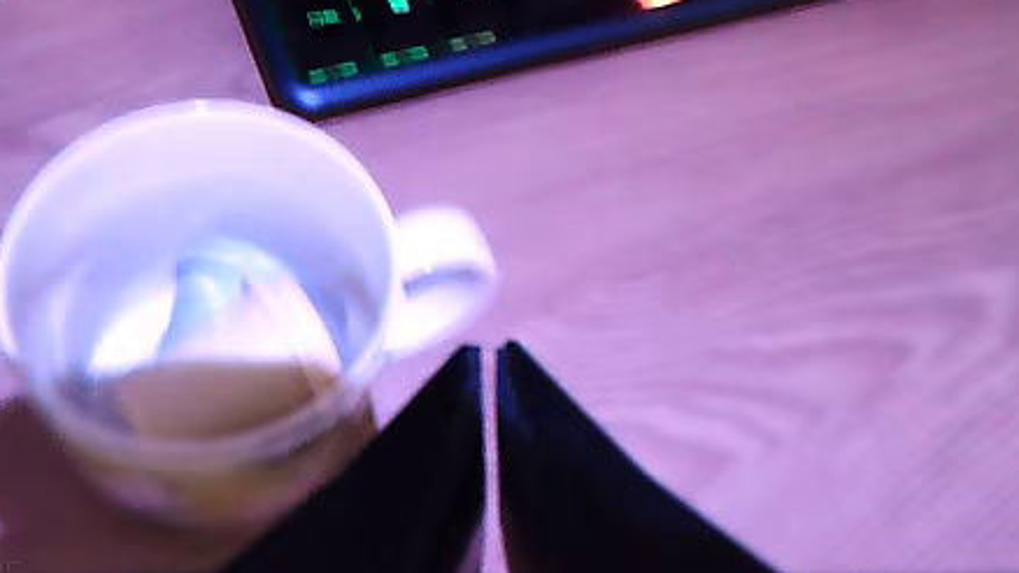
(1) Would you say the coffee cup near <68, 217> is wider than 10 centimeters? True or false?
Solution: false
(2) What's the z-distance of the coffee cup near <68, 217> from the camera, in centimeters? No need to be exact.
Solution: 23
